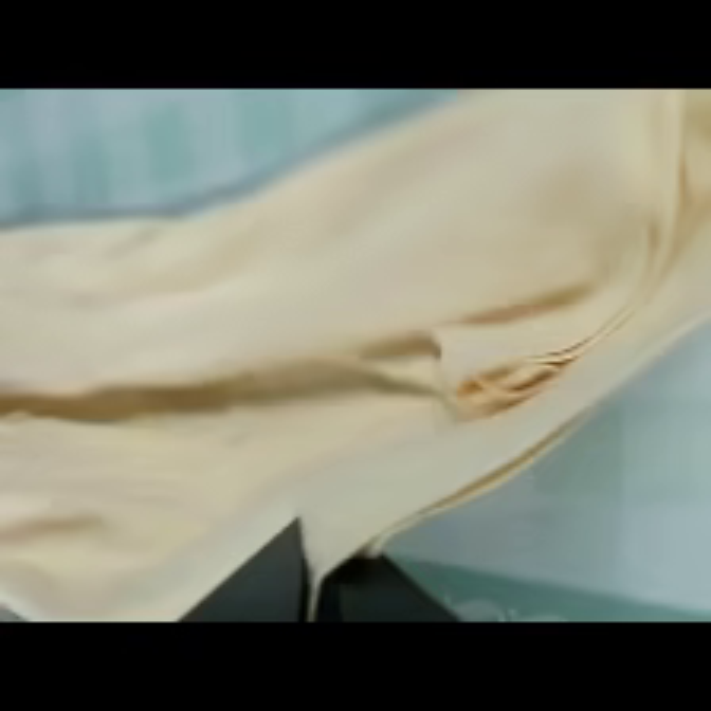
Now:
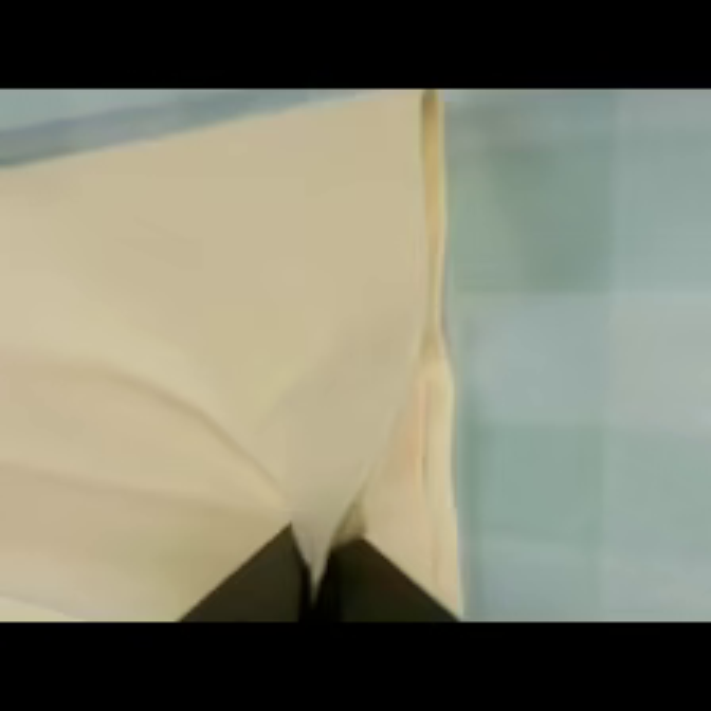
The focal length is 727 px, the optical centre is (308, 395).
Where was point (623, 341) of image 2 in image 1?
out of view
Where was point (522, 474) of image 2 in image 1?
out of view
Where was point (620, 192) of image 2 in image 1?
out of view
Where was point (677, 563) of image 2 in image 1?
out of view
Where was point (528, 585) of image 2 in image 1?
out of view
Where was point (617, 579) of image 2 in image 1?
out of view
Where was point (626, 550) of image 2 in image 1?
out of view
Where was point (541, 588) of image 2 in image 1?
out of view
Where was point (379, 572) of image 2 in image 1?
on the gripper
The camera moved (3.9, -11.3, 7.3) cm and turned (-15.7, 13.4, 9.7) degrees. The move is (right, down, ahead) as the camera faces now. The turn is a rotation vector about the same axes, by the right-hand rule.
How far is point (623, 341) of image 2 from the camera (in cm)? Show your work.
Match in image 1: out of view, so can't triangulate
Depth by eye: about 19.7 cm
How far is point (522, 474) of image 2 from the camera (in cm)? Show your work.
Match in image 1: out of view, so can't triangulate
Depth by eye: about 22.4 cm
